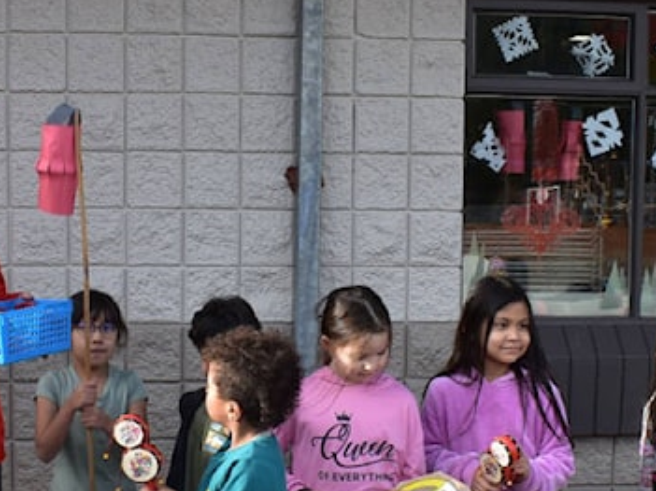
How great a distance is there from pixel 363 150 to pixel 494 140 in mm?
693

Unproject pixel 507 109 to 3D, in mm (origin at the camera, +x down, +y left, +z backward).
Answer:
(-610, -808, -6475)

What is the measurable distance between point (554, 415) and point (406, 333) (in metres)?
1.77

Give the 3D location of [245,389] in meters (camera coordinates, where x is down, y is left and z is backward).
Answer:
(0.37, 0.21, -3.55)

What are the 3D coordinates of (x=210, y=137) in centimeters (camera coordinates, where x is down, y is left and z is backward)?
(-46, 50, -602)

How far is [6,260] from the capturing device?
19.2 feet

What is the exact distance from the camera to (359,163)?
6.12m

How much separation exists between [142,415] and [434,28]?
2.57m

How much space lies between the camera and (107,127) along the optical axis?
593 cm

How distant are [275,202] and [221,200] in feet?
0.76

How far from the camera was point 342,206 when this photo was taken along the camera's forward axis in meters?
6.11

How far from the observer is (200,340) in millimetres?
4554

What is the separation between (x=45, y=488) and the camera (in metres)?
5.89

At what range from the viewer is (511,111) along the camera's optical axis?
6.47m

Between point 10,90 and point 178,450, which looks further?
point 10,90

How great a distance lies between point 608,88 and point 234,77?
5.64 feet

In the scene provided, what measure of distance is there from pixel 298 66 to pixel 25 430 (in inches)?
76.4

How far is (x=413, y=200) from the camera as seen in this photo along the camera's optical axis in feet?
20.3

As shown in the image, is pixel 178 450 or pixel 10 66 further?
pixel 10 66

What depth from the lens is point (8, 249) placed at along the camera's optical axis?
585 cm

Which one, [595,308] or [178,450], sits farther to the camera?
[595,308]
